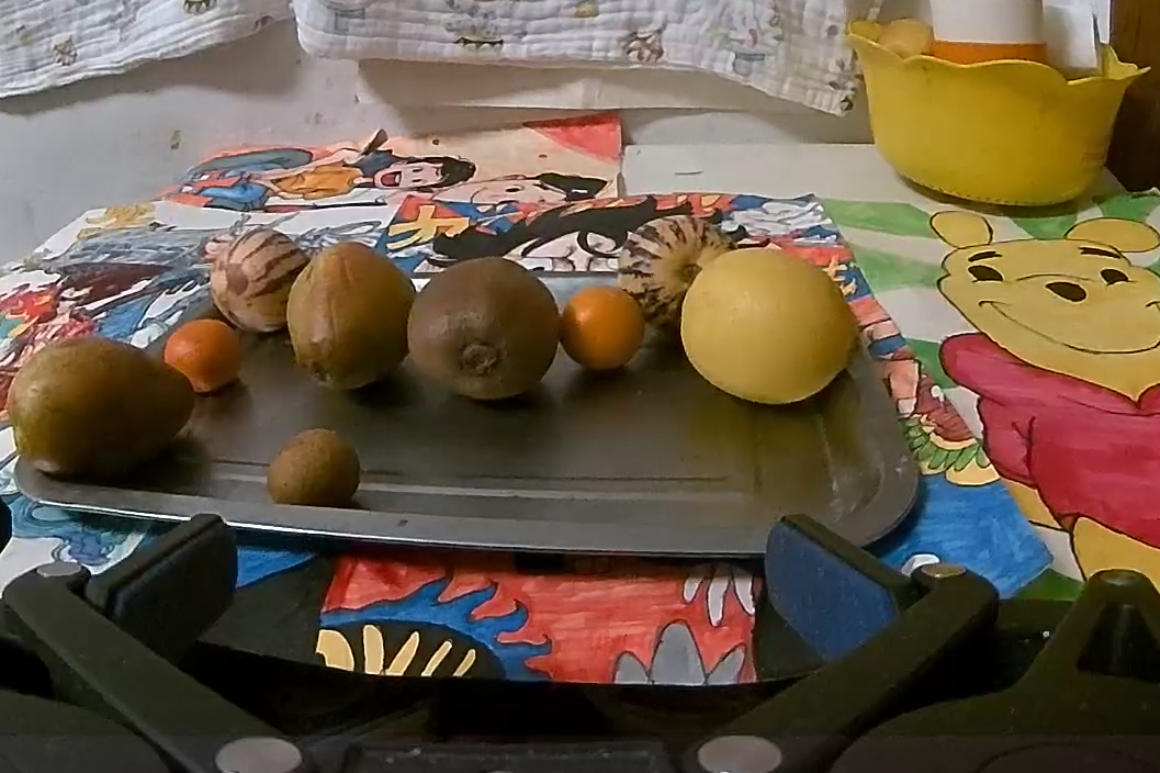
Would shifting the kiwi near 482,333 a little to the right in the picture bring it closer to the striped yellow-purple melon-like fruit near 665,254 there?
yes

In a left-right flipped copy of this picture, which side would the striped yellow-purple melon-like fruit near 665,254 be on relative to the kiwi, left or right?
left

